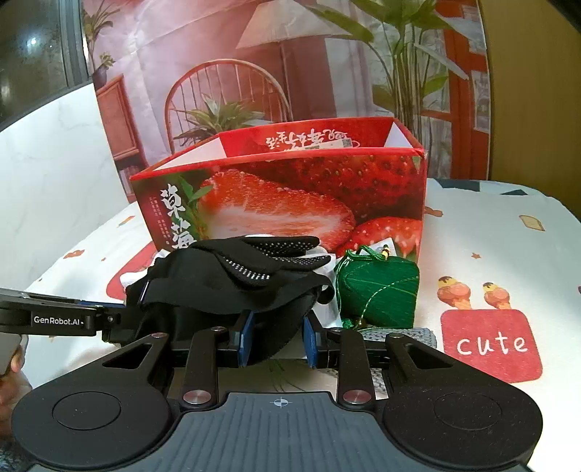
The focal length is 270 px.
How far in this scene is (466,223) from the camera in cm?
33.0

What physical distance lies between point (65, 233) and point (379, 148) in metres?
1.42

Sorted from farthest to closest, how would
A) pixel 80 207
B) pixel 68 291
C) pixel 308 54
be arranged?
1. pixel 80 207
2. pixel 308 54
3. pixel 68 291

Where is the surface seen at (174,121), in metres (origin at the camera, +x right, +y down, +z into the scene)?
(-0.349, -0.436, 0.770)

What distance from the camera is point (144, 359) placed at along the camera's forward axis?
6.7 cm

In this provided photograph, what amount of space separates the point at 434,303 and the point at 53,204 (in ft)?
4.82

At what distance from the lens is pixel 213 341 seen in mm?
84

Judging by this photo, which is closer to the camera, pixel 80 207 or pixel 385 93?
pixel 385 93

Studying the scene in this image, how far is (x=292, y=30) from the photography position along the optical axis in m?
0.51

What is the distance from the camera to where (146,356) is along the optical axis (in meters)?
0.07

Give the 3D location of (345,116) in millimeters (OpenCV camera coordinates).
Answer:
(168, -353, 616)

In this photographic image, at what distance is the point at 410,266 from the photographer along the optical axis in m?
0.20

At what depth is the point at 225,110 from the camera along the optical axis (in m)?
0.70

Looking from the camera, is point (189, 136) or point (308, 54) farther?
point (189, 136)

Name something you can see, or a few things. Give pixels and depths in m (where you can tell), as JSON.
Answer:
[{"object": "black dotted glove", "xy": [280, 249]}, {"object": "green wrapped pouch", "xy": [377, 290], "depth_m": 0.196}, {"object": "box", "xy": [290, 195], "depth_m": 0.243}]

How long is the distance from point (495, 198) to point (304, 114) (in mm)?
504

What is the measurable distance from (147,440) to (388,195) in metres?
0.23

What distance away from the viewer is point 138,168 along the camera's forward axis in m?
0.93
